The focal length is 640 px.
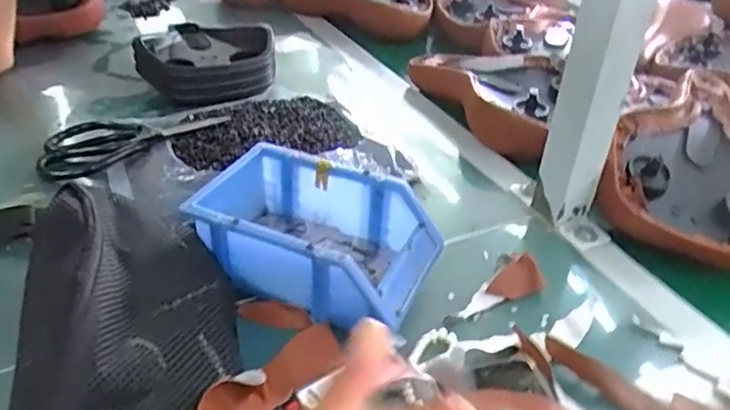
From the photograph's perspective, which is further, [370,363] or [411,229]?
[411,229]

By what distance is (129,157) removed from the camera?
2.216 ft

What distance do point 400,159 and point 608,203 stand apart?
21.2 cm

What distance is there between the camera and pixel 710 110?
0.685m

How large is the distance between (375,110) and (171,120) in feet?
0.831

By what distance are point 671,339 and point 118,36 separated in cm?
97.7

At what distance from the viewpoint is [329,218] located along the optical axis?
1.907 ft

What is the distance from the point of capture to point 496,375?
0.443 m

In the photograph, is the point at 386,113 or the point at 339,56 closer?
the point at 386,113

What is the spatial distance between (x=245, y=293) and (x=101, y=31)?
0.691 meters

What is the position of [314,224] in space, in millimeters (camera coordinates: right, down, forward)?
(-47, 18, 589)

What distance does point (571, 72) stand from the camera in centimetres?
55.3

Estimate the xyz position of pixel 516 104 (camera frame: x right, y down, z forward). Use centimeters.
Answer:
(17.9, -12.0, 75.6)

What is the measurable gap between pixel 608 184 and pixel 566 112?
85 millimetres

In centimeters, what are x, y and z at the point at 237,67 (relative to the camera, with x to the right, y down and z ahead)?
(-16.5, -17.9, 82.9)

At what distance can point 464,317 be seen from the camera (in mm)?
508

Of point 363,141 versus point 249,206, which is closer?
point 249,206

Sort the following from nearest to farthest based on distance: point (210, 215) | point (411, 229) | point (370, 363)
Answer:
point (370, 363) < point (210, 215) < point (411, 229)

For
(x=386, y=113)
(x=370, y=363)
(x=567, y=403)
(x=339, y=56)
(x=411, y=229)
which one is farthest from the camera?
(x=339, y=56)

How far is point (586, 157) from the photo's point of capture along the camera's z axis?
577mm

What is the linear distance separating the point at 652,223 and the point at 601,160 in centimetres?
7.3

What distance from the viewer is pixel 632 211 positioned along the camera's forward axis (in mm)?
585

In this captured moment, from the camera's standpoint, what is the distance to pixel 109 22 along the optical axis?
1059 millimetres
